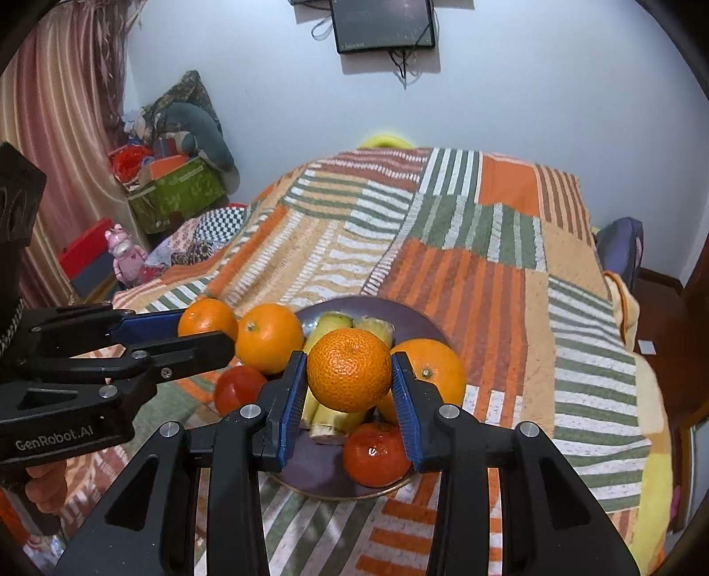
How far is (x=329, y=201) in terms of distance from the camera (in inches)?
16.56

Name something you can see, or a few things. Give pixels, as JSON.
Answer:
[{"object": "screen", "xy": [383, 26]}]

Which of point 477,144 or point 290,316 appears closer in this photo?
point 290,316

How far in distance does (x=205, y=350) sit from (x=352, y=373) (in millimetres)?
66

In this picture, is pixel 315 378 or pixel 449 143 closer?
pixel 315 378

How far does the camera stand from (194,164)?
47.66 inches

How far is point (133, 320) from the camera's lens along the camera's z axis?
0.370 feet

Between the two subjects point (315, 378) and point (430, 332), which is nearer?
point (315, 378)

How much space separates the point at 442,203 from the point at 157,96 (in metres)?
1.963

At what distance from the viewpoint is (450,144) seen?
100.0cm

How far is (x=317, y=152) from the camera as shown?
1222 mm

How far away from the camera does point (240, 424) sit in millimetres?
69

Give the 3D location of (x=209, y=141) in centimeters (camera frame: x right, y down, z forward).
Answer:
(-74.1, -82.7, 117.8)

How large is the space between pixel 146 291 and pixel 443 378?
1.379 ft

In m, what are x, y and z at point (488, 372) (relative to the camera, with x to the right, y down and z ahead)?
(0.125, 0.069, 0.211)

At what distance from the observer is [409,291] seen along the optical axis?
0.296 m

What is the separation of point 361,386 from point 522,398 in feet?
0.572

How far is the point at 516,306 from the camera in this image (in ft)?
0.861
